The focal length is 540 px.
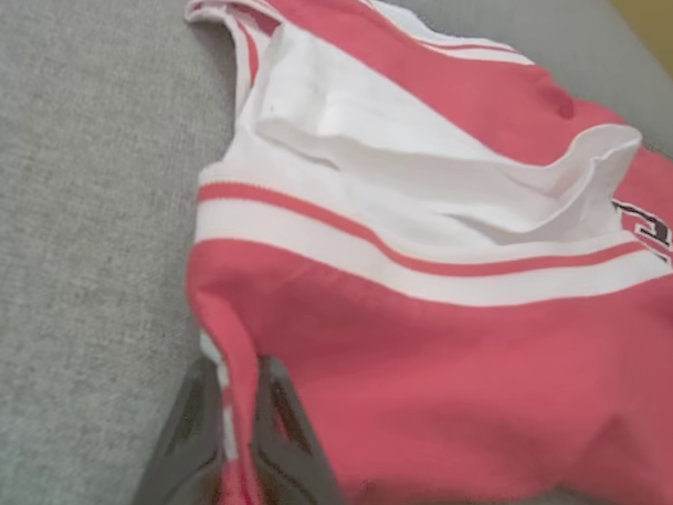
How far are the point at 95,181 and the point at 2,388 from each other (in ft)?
0.18

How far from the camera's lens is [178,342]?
0.10 meters

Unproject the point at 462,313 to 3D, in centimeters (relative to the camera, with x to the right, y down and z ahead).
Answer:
(2.8, 1.4, 12.8)

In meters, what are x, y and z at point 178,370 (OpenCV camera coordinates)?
(-0.030, 0.023, 0.099)

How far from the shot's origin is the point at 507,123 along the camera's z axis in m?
0.24

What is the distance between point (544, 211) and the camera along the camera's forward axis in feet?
0.55

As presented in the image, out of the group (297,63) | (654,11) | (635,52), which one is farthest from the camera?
(654,11)

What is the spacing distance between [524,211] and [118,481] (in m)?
0.13

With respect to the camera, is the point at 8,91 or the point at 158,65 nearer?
the point at 8,91

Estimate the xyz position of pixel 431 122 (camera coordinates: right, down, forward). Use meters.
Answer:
(0.027, -0.037, 0.171)

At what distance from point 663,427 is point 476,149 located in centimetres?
8.8

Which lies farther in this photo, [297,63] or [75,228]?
[297,63]

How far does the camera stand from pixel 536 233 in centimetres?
16.3

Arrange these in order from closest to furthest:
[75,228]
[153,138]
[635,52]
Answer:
[75,228] < [153,138] < [635,52]

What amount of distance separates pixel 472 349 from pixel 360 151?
5.7 cm

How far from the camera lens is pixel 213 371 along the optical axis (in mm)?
88

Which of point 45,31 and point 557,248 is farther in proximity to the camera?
point 557,248

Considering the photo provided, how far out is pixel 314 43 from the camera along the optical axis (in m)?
0.17

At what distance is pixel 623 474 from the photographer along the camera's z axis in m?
0.13

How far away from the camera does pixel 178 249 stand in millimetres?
118

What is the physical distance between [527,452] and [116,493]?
0.08m

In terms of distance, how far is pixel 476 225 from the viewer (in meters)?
0.16

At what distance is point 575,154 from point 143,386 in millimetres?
147
